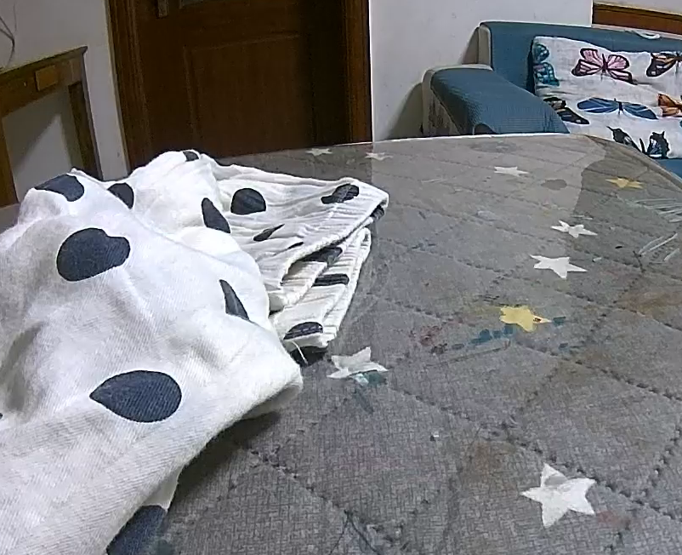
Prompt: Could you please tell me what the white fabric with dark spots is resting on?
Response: It is resting on the table with the grey, star-patterned cover.

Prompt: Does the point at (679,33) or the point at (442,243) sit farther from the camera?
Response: The point at (679,33).

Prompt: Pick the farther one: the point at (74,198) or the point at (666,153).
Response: The point at (666,153).

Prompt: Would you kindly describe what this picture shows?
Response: The picture shows a white garment or cloth with dark spots on a table with a grey, star-patterned cover, with a brown door and a blue sofa holding a butterfly-print cushion in the background.

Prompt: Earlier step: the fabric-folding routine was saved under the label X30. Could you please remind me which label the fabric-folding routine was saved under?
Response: The fabric-folding routine was saved under the label X30.

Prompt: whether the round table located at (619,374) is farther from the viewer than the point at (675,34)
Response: No.

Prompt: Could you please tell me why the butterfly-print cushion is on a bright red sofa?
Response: The sofa is actually blue.

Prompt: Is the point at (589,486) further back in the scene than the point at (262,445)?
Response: No.

